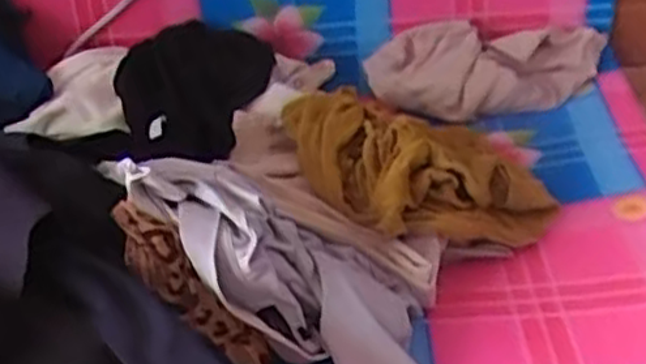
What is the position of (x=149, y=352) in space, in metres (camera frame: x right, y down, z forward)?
(-0.125, 0.124, 0.616)

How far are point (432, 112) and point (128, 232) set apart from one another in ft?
1.476

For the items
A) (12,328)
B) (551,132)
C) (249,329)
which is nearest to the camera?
(12,328)

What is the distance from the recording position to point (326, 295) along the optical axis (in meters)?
0.707

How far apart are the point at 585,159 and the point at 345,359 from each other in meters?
0.414

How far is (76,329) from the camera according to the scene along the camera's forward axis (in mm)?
625

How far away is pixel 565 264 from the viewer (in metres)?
0.824

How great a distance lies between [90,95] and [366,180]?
1.257ft

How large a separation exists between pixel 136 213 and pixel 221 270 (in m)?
0.082

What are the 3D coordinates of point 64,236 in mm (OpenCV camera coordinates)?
(-187, 40, 612)

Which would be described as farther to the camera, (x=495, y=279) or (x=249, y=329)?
(x=495, y=279)

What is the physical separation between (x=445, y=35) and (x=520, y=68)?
0.319 ft

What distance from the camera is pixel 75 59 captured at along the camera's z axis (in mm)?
1004

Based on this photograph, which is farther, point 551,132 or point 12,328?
point 551,132

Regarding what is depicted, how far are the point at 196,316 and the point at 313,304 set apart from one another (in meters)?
0.109

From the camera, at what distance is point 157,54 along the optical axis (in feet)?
3.287

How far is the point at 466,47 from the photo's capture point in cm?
104.1

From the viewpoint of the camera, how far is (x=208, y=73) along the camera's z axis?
1138mm

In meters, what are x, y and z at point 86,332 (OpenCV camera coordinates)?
(-0.175, 0.111, 0.628)

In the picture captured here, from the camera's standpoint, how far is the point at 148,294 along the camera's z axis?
654 mm

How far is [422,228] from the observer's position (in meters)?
0.795

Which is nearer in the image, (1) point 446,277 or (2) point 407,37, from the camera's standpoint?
(1) point 446,277

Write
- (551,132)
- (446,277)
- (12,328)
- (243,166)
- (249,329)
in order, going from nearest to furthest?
(12,328) < (249,329) < (446,277) < (243,166) < (551,132)
